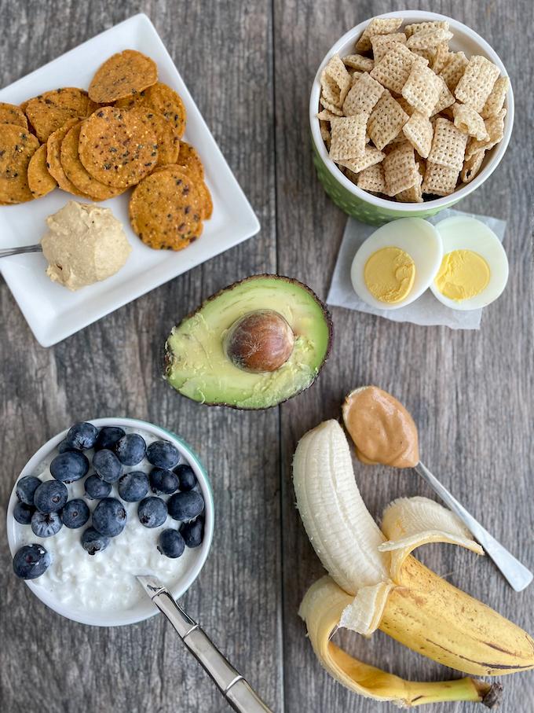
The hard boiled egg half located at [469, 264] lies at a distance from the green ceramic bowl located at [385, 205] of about 0.07 m.
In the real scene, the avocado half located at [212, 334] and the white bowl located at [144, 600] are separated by 0.15 m, point to point.
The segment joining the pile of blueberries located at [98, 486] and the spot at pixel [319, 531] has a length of 0.13 m.
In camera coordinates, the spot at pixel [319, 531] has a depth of 0.53 m.
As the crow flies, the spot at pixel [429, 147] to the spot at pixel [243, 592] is 0.28 m.
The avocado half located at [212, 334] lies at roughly 0.53 m from the camera.
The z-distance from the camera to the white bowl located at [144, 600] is 0.50 m.
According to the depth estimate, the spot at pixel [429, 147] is 0.51 m from the camera.
